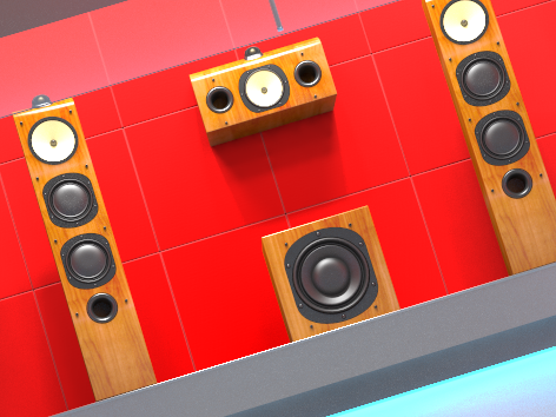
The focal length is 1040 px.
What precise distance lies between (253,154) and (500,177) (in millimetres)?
996

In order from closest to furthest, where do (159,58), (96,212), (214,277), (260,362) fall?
1. (159,58)
2. (260,362)
3. (96,212)
4. (214,277)

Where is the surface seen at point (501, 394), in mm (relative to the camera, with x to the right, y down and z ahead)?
(457, 379, 2111)

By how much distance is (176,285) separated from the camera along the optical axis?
395 centimetres

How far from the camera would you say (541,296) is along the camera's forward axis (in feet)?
10.4

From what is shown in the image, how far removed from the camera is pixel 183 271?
396 cm

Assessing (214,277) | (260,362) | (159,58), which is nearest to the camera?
(159,58)

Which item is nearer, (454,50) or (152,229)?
(454,50)

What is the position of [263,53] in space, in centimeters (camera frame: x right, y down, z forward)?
(-5, -56, 390)

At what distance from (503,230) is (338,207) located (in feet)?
2.44

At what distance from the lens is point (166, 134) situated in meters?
4.04

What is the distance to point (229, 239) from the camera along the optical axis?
13.1 feet

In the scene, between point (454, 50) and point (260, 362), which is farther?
point (454, 50)

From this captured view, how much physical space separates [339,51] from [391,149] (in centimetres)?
43

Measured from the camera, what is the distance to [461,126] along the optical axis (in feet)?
12.3

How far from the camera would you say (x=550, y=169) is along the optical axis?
13.2 feet

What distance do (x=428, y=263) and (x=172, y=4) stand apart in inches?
126

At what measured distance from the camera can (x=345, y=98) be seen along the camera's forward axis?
407cm

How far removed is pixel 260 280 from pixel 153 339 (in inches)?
18.2

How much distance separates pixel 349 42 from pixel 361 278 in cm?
115

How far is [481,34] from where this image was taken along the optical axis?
11.7ft

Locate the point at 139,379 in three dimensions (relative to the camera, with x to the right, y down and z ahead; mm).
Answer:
(-449, 556, 3357)

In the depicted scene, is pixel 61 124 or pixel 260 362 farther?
pixel 61 124
